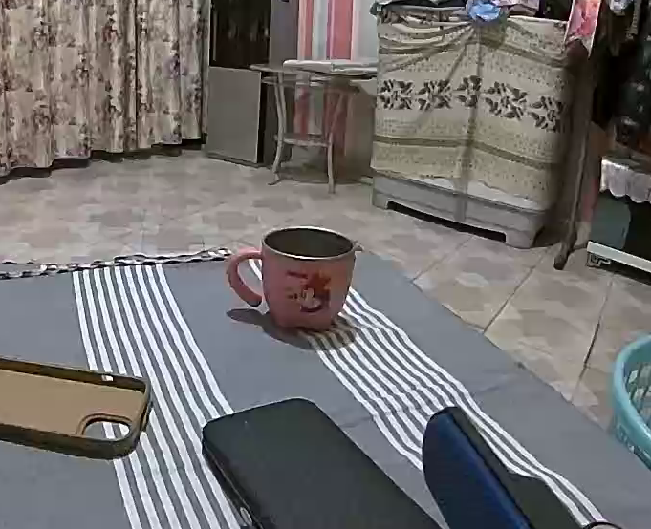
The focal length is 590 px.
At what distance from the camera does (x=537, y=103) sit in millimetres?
2071

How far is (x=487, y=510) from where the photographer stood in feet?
0.30

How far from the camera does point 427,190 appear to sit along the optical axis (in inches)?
94.92

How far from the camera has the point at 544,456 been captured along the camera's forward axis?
375mm

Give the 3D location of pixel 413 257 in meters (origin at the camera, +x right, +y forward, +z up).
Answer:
(0.311, 2.068, 0.024)

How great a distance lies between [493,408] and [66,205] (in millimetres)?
2165

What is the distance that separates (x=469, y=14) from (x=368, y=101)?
2.707 feet

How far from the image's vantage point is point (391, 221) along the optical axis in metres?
2.41

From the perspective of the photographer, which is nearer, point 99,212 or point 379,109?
point 99,212

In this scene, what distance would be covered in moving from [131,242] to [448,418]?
194.4 cm

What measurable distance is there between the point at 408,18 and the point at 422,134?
0.47 meters

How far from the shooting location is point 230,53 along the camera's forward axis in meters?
2.98

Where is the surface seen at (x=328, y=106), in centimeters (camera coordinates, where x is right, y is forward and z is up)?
(3.2, 282.8, 76.6)

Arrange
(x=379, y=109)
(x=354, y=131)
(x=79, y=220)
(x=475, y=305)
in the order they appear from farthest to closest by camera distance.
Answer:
(x=354, y=131) > (x=379, y=109) > (x=79, y=220) > (x=475, y=305)

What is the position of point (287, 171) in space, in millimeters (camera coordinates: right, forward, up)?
(-189, 2986, 473)

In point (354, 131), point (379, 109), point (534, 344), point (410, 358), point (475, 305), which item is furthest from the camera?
point (354, 131)

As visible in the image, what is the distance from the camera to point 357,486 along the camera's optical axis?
1.023 feet

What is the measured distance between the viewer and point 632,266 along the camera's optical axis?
2.21 meters

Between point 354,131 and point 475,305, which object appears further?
point 354,131

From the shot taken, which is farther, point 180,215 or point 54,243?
point 180,215

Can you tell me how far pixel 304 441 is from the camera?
1.127 feet

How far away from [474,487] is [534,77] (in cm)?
222.0

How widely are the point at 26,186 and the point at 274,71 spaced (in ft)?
4.26
